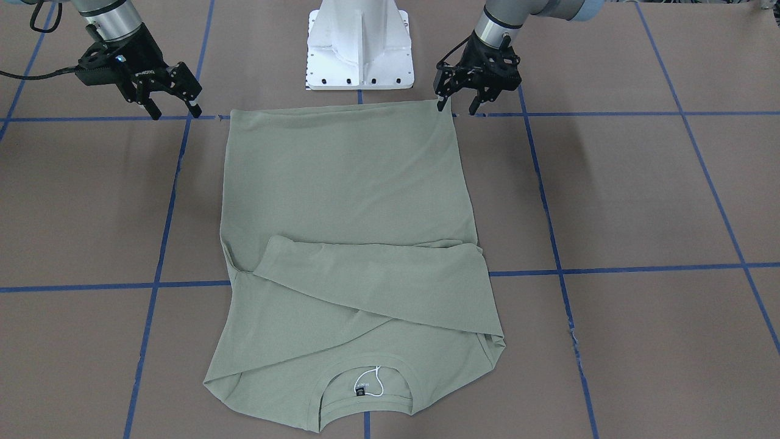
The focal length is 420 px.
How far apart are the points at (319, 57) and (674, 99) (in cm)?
90.7
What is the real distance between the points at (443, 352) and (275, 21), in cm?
94.1
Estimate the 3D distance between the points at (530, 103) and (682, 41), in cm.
50.5
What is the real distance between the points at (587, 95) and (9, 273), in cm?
132.1
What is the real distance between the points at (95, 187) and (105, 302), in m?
0.259
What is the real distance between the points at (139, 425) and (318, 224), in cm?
46.6
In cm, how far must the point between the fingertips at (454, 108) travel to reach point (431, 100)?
11.6
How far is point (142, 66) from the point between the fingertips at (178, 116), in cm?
12.8
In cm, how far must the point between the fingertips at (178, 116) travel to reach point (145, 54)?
14.2
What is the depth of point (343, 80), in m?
1.022
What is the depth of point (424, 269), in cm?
81.6
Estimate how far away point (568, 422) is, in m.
0.732
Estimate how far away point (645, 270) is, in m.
0.872
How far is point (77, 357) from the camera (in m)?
0.751
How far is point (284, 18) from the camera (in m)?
1.123
